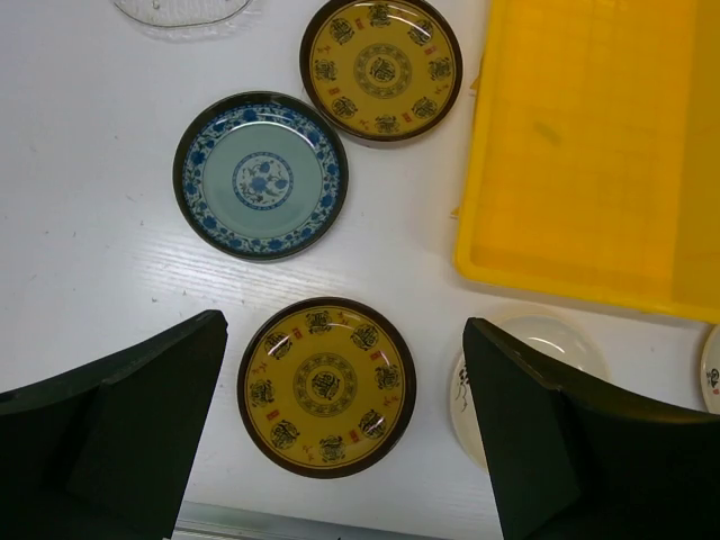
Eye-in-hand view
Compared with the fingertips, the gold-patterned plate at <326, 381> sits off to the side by 2.4 centimeters to the left.
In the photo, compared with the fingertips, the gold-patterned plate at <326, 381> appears lower.
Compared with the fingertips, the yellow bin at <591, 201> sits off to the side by 22.9 centimeters to the right.
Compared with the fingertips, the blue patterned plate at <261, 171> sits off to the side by 8.5 centimeters to the left.
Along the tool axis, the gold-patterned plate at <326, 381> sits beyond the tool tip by 9.1 centimeters.
